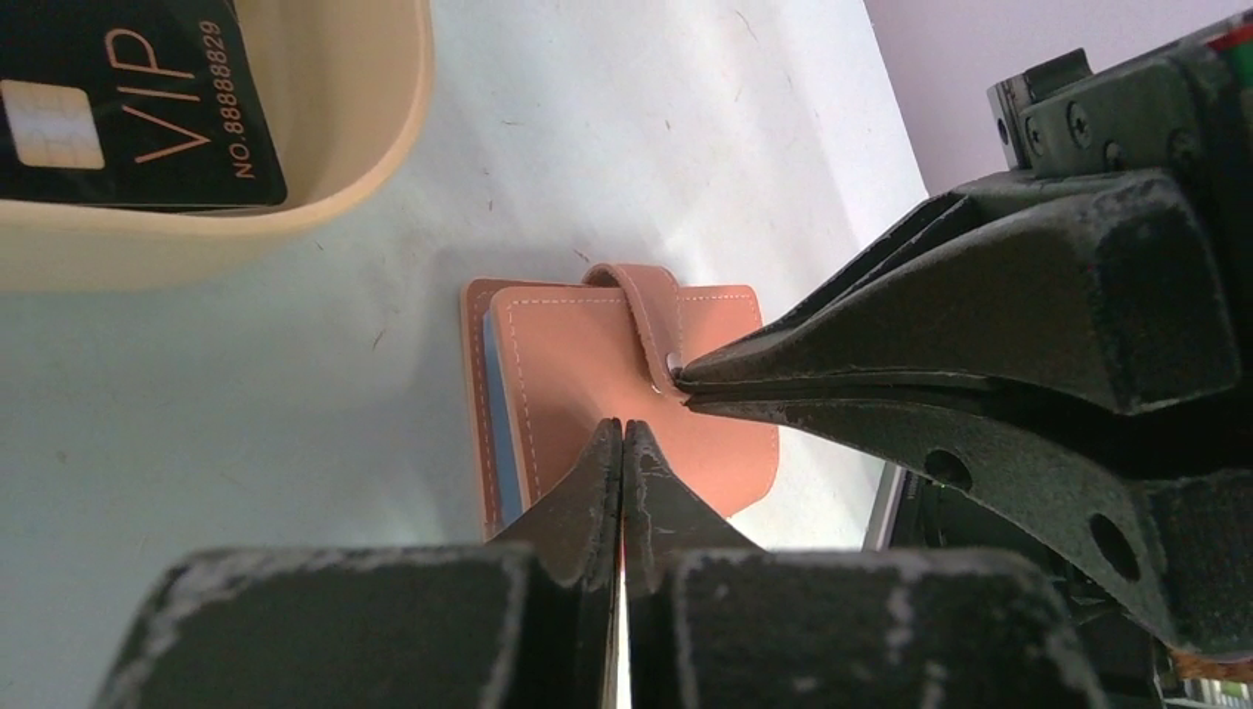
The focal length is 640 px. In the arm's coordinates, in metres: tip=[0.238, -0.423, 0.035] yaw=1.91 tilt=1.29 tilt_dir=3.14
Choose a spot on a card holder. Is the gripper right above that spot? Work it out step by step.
Card holder: at (577, 347)
Spot straight below the gripper: (623, 431)
Gap right in the picture ≈ -0.010 m
Gap up in the picture ≈ 0.020 m
Picture right, in the arm's axes = (cos(yaw), sin(yaw)) = (cos(1.91), sin(1.91)) = (-0.333, 0.943)
Picture up, in the arm's axes = (-sin(yaw), cos(yaw)) = (-0.943, -0.333)
Move = gap right · picture right + gap up · picture up = -0.010 · (-0.333, 0.943) + 0.020 · (-0.943, -0.333) = (-0.016, -0.016) m
New position = tip + move = (0.238, -0.423) + (-0.016, -0.016) = (0.222, -0.439) m
Distance to move = √((-0.016)² + (-0.016)²) = 0.023 m
Lined up (within 0.02 m)? 0.023 ≥ 0.02, so no
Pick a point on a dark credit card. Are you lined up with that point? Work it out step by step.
Dark credit card: at (132, 121)
Spot straight below the gripper: (623, 431)
Gap right in the picture ≈ -0.099 m
Gap up in the picture ≈ 0.035 m
Picture right, in the arm's axes = (cos(yaw), sin(yaw)) = (cos(1.91), sin(1.91)) = (-0.333, 0.943)
Picture up, in the arm's axes = (-sin(yaw), cos(yaw)) = (-0.943, -0.333)
Move = gap right · picture right + gap up · picture up = -0.099 · (-0.333, 0.943) + 0.035 · (-0.943, -0.333) = (0.000, -0.105) m
New position = tip + move = (0.238, -0.423) + (0.000, -0.105) = (0.238, -0.528) m
Distance to move = √(0.000² + (-0.105)²) = 0.105 m
Lined up (within 0.02 m)? 0.105 ≥ 0.02, so no
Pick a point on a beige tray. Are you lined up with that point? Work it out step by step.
Beige tray: at (342, 55)
Spot straight below the gripper: (623, 431)
Gap right in the picture ≈ -0.073 m
Gap up in the picture ≈ 0.061 m
Picture right, in the arm's axes = (cos(yaw), sin(yaw)) = (cos(1.91), sin(1.91)) = (-0.333, 0.943)
Picture up, in the arm's axes = (-sin(yaw), cos(yaw)) = (-0.943, -0.333)
Move = gap right · picture right + gap up · picture up = -0.073 · (-0.333, 0.943) + 0.061 · (-0.943, -0.333) = (-0.033, -0.089) m
New position = tip + move = (0.238, -0.423) + (-0.033, -0.089) = (0.205, -0.512) m
Distance to move = √((-0.033)² + (-0.089)²) = 0.095 m
Lined up (within 0.02 m)? 0.095 ≥ 0.02, so no
